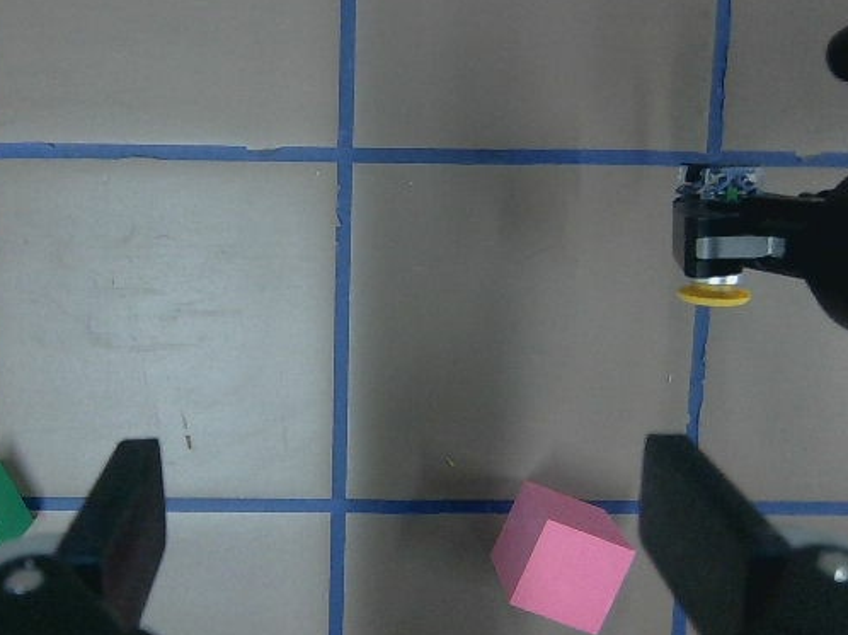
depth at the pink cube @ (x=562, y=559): 48.0 cm.
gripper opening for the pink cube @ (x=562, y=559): 7.9 cm.
